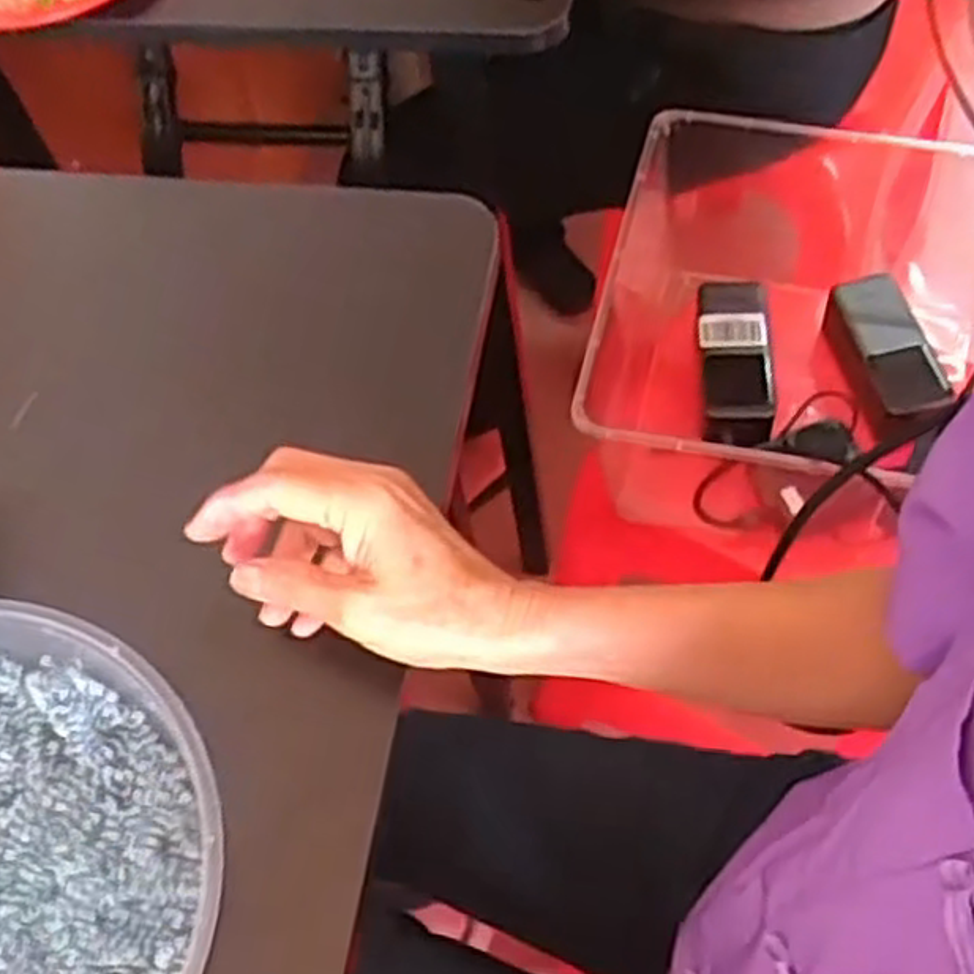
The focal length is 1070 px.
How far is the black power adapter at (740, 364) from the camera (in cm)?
82.3
